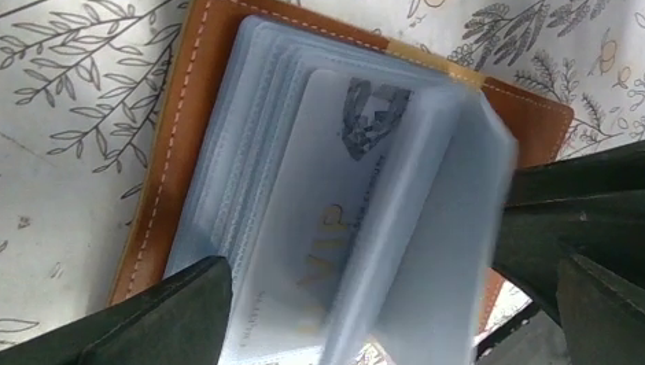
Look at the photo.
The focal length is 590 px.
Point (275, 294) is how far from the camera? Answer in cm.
17.0 cm

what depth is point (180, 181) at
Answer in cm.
15.4 cm

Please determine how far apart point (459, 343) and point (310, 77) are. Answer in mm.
81 mm

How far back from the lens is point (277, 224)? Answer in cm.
16.0 cm

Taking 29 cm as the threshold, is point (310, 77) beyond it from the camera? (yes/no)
No

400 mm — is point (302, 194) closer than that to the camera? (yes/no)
Yes

